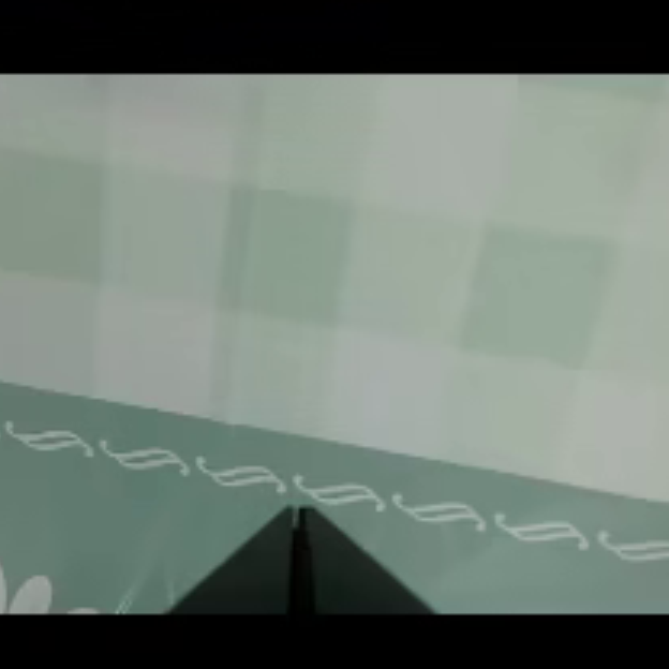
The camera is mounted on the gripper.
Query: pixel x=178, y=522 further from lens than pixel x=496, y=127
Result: Yep
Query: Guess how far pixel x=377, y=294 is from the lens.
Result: 258 mm
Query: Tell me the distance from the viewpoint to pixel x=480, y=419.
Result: 268 mm
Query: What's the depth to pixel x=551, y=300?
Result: 255 mm
